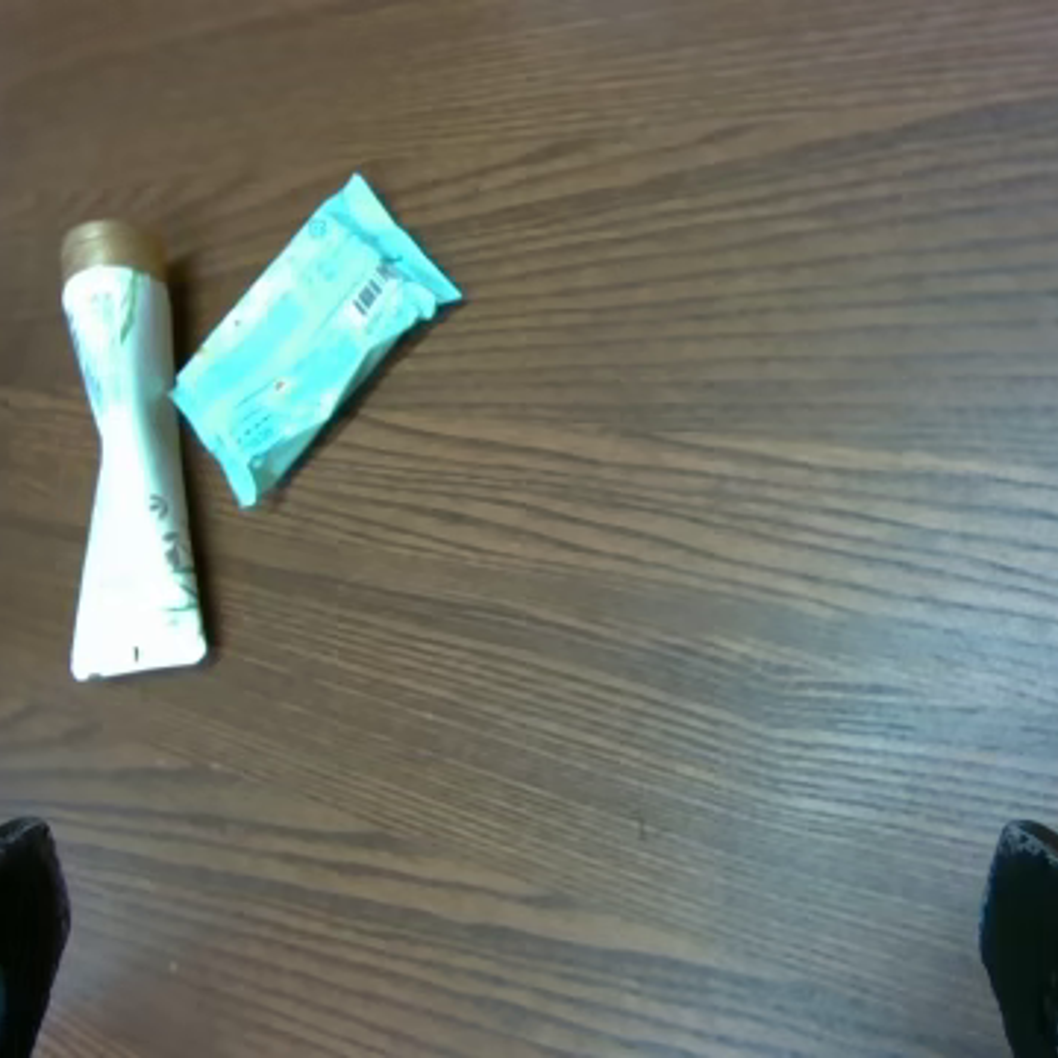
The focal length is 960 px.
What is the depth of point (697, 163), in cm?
35.6
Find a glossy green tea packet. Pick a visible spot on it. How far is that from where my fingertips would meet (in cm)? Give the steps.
Where the fingertips would meet: at (515, 873), depth ≈ 9.5 cm
Glossy green tea packet: at (354, 283), depth ≈ 40.1 cm
Forward = object depth - fingertip depth = 40.1 - 9.5 = 30.6 cm
Right of the fingertips ≈ -6.8 cm
Down from the fingertips ≈ -13.6 cm
Distance = sqrt(forward^2 + right^2 + down^2) = sqrt(30.6^2 + (-6.8)^2 + (-13.6)^2) = 34.2 cm
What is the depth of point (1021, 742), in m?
0.27
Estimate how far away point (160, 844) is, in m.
0.41
